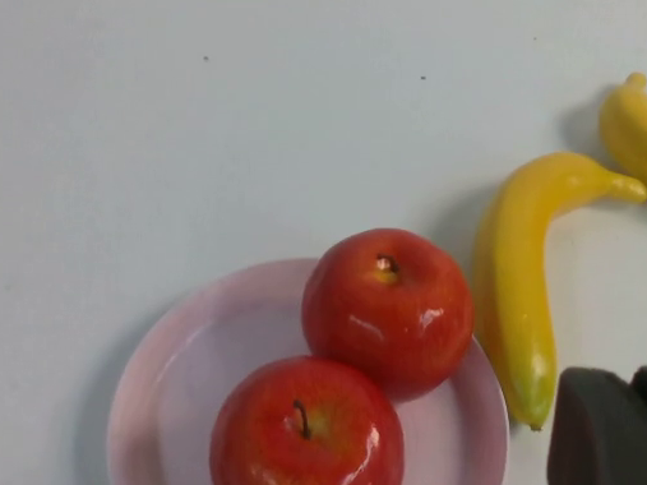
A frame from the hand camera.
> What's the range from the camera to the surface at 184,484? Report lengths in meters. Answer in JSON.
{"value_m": 0.349}
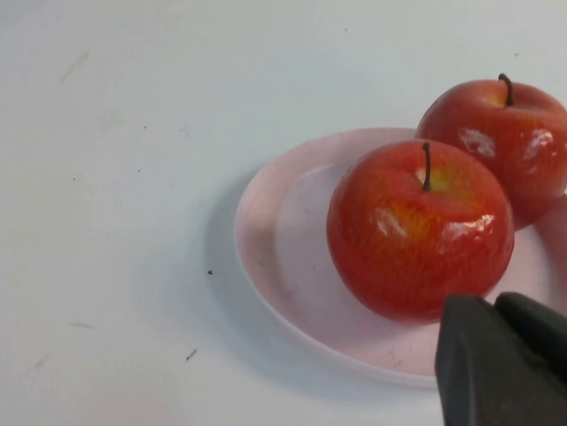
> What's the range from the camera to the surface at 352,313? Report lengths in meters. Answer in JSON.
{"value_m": 0.255}
